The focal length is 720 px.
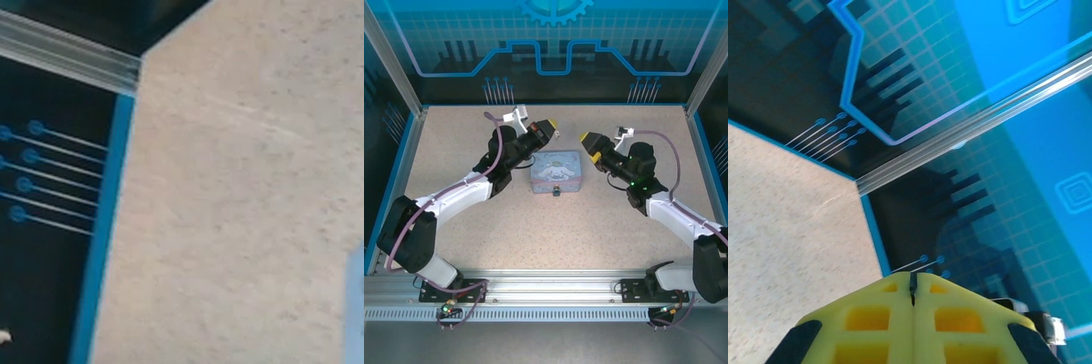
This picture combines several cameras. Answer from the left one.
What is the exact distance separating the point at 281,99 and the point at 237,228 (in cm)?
10.4

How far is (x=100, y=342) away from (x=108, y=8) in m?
0.368

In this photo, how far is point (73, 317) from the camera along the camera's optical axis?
2.746ft

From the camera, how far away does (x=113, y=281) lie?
0.753m

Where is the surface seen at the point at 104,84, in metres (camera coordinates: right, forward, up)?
(-0.099, 0.904, 0.124)

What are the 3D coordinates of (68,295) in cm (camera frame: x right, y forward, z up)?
(-13.4, 83.9, -13.4)

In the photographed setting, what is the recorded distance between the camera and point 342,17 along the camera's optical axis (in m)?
0.526

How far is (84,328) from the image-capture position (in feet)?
2.710

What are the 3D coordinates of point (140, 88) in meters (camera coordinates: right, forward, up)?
(-0.049, 0.837, 0.109)

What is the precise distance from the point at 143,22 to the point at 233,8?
17.2 centimetres

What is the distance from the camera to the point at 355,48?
0.504 metres

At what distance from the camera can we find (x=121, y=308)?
720 mm

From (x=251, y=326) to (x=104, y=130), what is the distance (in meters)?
0.443

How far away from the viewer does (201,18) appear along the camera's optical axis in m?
0.742

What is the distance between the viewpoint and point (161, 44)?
0.820 meters

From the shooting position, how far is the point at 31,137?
85.3 centimetres
